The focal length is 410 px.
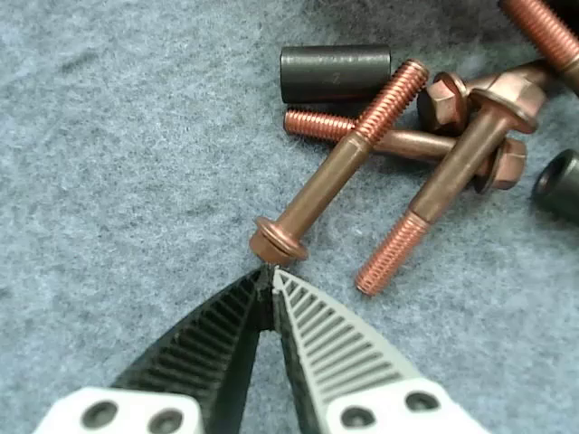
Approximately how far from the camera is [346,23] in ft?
0.47

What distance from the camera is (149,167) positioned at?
0.477 ft

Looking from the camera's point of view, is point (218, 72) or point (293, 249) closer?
point (293, 249)

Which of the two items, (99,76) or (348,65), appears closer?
(348,65)

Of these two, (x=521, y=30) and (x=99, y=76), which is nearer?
(x=521, y=30)

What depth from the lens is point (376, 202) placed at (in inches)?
5.38

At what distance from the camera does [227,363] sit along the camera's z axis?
0.09m

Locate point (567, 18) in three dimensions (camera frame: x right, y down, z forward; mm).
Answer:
(88, -63, 128)

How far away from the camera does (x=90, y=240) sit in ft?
0.48

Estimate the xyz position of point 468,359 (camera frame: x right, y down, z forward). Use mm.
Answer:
(57, 45, 130)

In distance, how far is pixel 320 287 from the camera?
0.14 m

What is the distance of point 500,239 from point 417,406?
77 millimetres

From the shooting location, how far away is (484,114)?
0.377 feet

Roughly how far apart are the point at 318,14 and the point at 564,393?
0.487 feet

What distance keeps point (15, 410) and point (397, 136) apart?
160mm

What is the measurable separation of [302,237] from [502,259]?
6.5cm

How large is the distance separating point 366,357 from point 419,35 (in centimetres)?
11.0

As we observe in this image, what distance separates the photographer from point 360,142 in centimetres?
12.5

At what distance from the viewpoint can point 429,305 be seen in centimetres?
13.2

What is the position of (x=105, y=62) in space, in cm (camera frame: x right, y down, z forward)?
(-6.8, -5.7, 15.1)

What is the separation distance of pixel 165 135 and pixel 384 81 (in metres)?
0.08
